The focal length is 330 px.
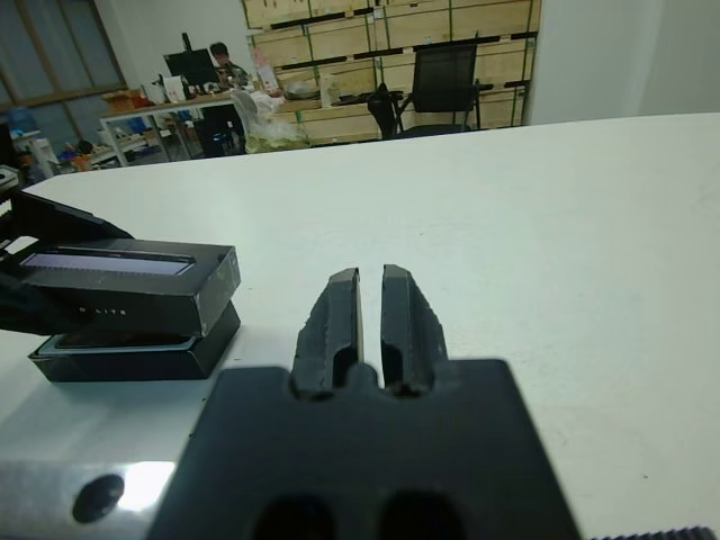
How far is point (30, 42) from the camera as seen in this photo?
3.033m

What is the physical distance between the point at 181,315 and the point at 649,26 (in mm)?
2673

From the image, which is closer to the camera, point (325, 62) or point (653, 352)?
point (653, 352)

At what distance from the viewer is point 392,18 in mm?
2193

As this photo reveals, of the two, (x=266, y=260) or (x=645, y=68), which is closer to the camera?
(x=266, y=260)

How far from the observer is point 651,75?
1.843 metres

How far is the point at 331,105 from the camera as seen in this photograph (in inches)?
97.94

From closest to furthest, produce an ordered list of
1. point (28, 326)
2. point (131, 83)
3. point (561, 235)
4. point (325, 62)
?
point (28, 326), point (561, 235), point (325, 62), point (131, 83)

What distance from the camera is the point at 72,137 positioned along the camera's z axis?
11.511 ft

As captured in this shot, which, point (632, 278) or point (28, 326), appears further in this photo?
point (632, 278)

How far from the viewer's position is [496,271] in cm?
23.9

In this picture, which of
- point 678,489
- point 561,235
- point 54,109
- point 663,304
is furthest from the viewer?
point 54,109

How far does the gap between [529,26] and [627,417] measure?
2.717 m

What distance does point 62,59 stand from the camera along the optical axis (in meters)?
3.340

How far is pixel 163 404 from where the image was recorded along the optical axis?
0.173 meters

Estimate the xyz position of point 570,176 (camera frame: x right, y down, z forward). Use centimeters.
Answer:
(22.2, -12.6, 37.2)

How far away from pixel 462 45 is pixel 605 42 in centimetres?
81.3

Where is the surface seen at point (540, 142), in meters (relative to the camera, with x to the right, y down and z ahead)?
(0.252, -0.219, 0.498)

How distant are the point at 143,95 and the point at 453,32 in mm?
2797

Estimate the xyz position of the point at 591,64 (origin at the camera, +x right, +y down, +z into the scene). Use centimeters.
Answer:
(132.3, -135.1, 198.0)

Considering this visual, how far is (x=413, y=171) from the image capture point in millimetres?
454

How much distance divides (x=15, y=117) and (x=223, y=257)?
4.369 meters

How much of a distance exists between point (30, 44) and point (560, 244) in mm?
5037
